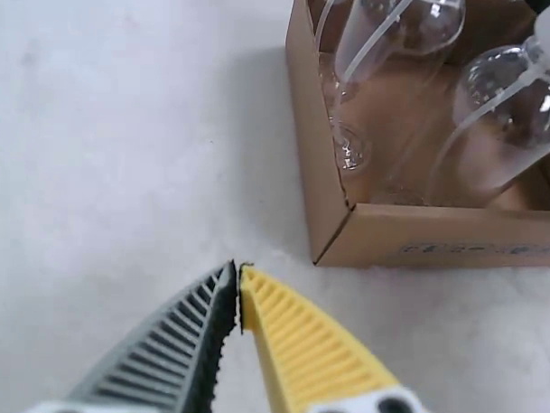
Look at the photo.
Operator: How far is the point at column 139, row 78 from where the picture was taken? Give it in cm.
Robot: The point at column 139, row 78 has a depth from the camera of 24.2 cm.
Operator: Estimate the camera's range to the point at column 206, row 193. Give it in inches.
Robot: Looking through the camera, the point at column 206, row 193 is about 8.0 in away.
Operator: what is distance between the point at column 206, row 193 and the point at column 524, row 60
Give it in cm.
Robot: The 3D distance between the point at column 206, row 193 and the point at column 524, row 60 comes to 14.0 cm.
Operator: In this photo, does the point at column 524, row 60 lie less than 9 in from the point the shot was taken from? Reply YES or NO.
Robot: YES.
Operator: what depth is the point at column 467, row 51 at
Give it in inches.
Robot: The distance from the camera to the point at column 467, row 51 is 11.2 in.
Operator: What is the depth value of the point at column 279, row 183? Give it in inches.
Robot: The range from the camera to the point at column 279, row 183 is 8.5 in.
